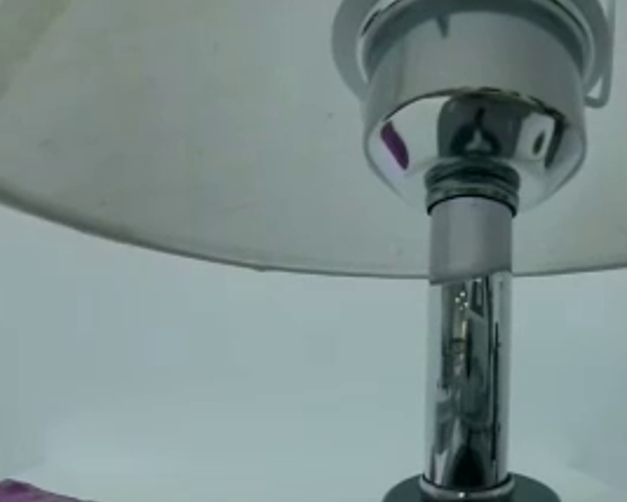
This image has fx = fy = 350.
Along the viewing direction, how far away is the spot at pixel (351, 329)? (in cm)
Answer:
Depth: 44.1 cm.
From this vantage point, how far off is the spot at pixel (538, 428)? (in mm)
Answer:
Maybe 381 mm.
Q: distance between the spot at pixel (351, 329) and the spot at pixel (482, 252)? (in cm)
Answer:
That's roughly 38.3 cm.
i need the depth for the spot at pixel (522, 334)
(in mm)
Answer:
It's about 421 mm away.
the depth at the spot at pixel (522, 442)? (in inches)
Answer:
Maybe 14.9 in.
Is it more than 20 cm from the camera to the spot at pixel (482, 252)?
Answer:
No.
